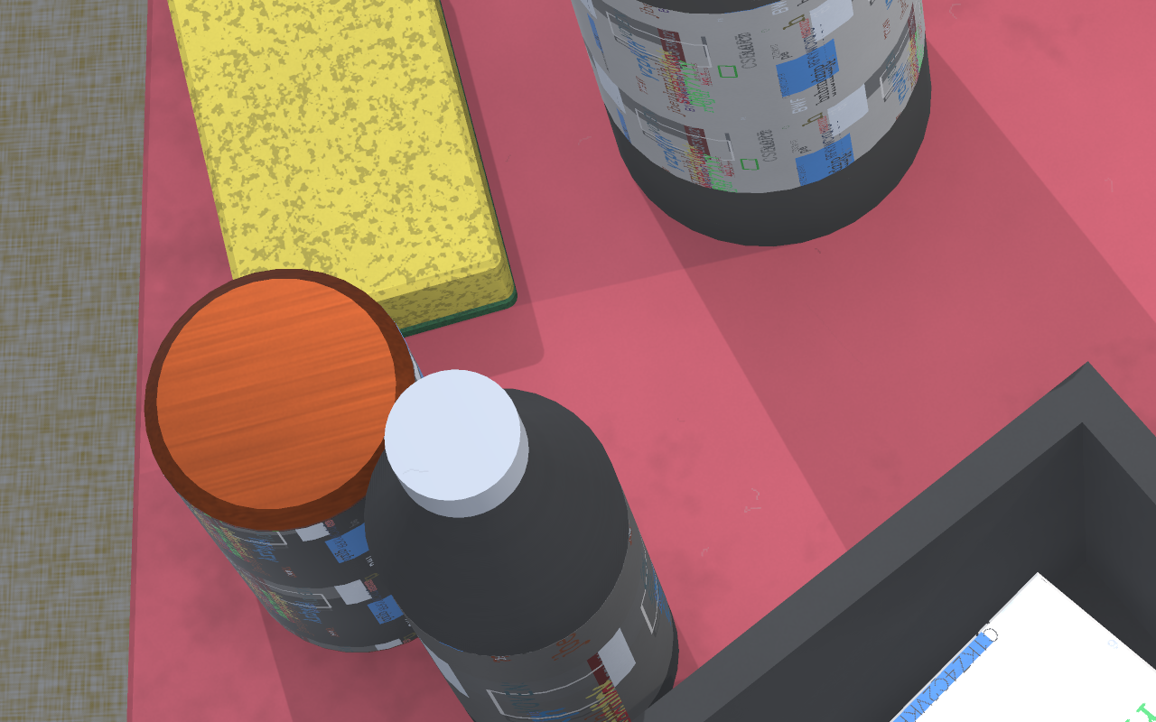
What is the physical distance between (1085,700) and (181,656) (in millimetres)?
290

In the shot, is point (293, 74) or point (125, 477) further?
point (125, 477)

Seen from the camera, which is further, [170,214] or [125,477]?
[125,477]

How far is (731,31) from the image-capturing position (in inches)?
36.83

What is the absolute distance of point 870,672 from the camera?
972mm

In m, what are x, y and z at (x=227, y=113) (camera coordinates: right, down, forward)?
(-0.094, -0.067, 1.068)

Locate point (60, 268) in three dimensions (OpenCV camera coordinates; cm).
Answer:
(-26.0, -4.7, 199.8)

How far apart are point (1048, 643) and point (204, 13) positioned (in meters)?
0.332

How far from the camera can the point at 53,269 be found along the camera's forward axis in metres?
1.998

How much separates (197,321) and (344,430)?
4.6 centimetres

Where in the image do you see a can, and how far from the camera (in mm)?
(286, 443), 940 mm

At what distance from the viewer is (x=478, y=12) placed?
1.105m

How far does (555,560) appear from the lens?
898 mm

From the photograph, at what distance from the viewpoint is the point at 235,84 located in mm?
1070

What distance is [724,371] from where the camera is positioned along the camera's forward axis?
1062mm

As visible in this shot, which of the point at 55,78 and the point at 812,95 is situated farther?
the point at 55,78

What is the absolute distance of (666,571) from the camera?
3.430 feet

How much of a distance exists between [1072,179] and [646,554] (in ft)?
0.587
